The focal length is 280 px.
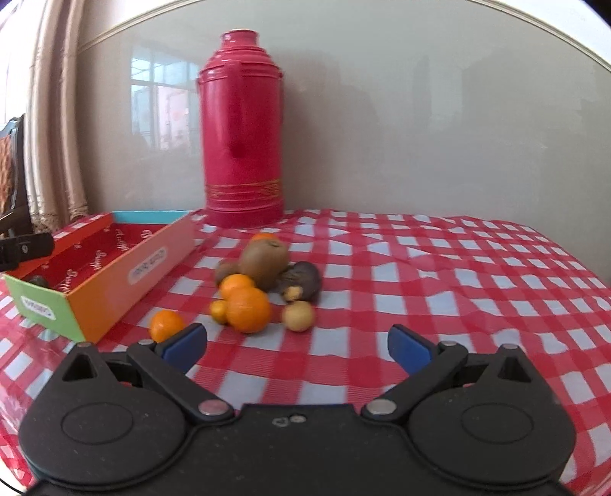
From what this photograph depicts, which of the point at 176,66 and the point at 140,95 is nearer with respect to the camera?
the point at 176,66

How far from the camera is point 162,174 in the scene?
0.612 meters

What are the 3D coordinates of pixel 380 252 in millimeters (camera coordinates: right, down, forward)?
(108, -8, 369)

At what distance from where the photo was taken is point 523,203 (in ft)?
1.638

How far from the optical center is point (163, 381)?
6.3 centimetres

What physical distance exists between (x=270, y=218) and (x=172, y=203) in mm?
310

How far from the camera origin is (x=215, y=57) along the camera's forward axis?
0.375 m

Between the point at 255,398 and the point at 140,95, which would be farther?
the point at 140,95

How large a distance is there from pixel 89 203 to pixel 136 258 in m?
0.654

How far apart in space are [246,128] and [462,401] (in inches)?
17.33

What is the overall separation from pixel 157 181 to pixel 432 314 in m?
0.657

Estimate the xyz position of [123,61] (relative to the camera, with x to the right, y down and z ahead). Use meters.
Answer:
(-0.460, -0.518, 0.498)

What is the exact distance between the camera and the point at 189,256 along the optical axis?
0.374 meters

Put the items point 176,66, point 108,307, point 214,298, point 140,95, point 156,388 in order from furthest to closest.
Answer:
point 140,95
point 176,66
point 214,298
point 108,307
point 156,388

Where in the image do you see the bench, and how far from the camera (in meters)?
(439, 275), 0.310 meters

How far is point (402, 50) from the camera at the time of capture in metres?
0.427

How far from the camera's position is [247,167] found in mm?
436

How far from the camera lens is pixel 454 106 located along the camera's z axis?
1.494 feet
